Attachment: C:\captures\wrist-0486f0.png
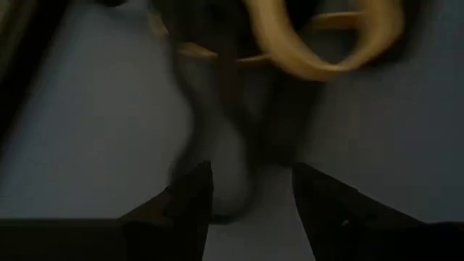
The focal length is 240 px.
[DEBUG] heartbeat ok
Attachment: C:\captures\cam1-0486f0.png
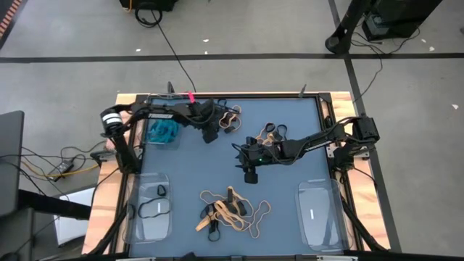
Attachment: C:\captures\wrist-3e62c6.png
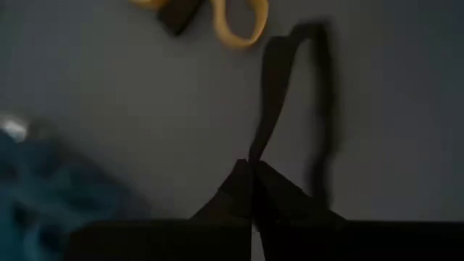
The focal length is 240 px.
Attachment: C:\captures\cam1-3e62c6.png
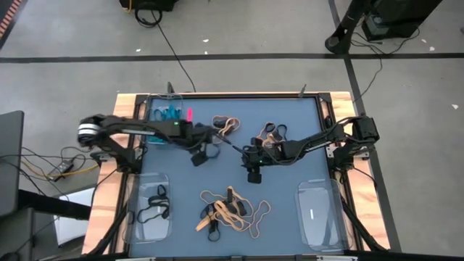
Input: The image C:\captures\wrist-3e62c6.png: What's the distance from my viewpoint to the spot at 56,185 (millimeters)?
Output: approximately 180 mm
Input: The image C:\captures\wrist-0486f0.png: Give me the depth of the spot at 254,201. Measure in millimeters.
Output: approximately 129 mm
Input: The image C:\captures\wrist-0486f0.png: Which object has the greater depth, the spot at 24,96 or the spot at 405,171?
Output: the spot at 24,96
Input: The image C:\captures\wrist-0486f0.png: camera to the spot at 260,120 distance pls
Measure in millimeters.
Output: approximately 126 mm
